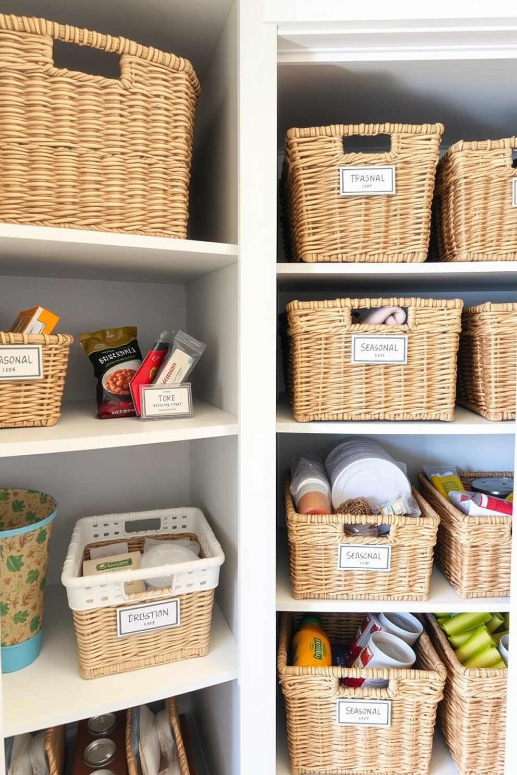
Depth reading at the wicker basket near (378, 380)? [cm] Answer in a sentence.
Seen from the camera, the wicker basket near (378, 380) lies at a depth of 111.6 centimetres.

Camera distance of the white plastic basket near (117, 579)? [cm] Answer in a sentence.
Seen from the camera, the white plastic basket near (117, 579) lies at a depth of 102.6 centimetres.

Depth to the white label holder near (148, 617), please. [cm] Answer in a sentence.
The white label holder near (148, 617) has a depth from the camera of 106.1 centimetres.

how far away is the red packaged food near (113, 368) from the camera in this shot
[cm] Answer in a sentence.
The distance between the lens and the red packaged food near (113, 368) is 113.5 centimetres.

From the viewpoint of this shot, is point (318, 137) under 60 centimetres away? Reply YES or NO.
NO

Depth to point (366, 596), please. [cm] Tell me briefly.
Point (366, 596) appears at a camera distance of 114.0 centimetres.

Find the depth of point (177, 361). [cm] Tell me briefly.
The depth of point (177, 361) is 110.8 centimetres.

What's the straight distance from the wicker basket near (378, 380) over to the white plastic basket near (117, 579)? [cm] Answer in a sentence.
The white plastic basket near (117, 579) lies at a distance from the wicker basket near (378, 380) of about 54.4 centimetres.

